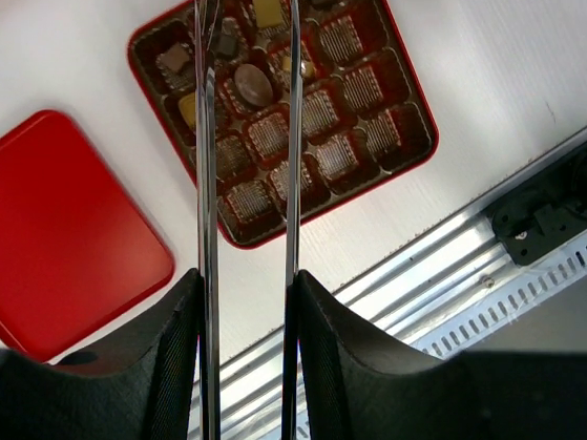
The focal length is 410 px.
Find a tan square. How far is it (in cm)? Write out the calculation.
Location: (267, 3)
Edges: (254, 13), (281, 7)
Size in the image = sqrt((281 - 254)^2 + (13 - 7)^2) = 28 px
True size: about 2.1 cm
Depth = focal length * true size / size in the image = 410 * 2.1 / 28 = 30.8 cm
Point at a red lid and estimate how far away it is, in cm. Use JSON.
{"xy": [33, 229], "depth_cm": 37.4}
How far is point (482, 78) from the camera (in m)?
0.353
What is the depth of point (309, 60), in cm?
33.4
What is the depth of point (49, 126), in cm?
35.1
